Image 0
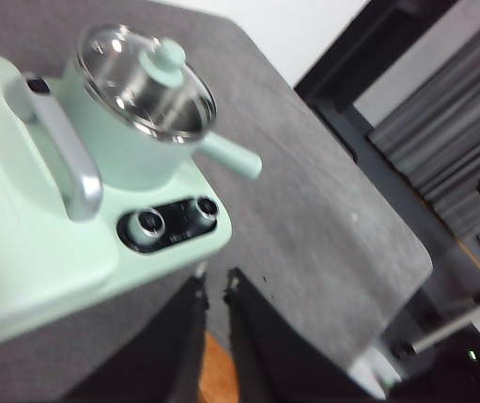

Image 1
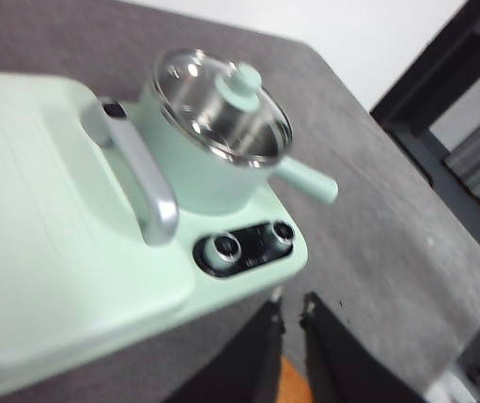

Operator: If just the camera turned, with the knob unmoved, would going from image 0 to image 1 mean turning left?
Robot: yes
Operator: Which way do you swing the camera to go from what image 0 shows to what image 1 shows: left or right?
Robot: left
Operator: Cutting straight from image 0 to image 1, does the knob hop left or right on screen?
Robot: right
